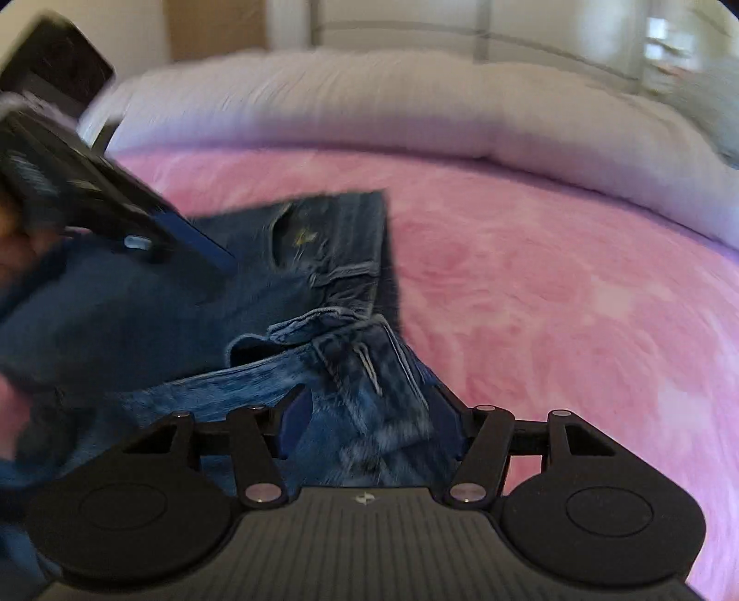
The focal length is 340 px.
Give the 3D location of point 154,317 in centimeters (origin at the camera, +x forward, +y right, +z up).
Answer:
(25.4, -18.9, -0.1)

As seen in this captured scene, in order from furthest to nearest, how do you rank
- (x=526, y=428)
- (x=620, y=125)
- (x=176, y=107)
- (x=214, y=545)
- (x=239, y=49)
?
(x=239, y=49)
(x=176, y=107)
(x=620, y=125)
(x=526, y=428)
(x=214, y=545)

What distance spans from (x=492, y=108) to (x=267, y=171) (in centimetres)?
34.1

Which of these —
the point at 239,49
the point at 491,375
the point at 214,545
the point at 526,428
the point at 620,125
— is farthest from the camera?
the point at 239,49

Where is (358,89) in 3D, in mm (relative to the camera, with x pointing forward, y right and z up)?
(458, -22, 357)

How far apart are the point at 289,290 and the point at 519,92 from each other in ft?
1.508

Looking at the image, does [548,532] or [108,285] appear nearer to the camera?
[548,532]

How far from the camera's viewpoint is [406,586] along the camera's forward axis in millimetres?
37

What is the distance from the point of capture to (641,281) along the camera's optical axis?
31.0 centimetres

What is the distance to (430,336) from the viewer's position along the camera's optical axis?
26.8 cm

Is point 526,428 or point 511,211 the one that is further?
point 511,211

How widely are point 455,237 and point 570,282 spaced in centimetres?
13.1

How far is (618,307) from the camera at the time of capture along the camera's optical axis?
0.285 m

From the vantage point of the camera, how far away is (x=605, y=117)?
36.6 centimetres

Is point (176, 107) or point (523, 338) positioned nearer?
point (523, 338)

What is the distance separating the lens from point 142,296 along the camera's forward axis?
0.267 m

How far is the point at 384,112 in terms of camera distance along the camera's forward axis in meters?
0.450

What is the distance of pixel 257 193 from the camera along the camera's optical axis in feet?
1.352

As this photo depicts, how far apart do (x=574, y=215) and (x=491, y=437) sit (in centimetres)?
43.4

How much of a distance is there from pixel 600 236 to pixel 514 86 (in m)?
0.275

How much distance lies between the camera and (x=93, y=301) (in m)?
0.266

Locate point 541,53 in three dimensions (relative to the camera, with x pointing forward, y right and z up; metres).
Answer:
(1.079, 0.768, 1.192)

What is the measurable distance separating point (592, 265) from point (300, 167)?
41.0 centimetres
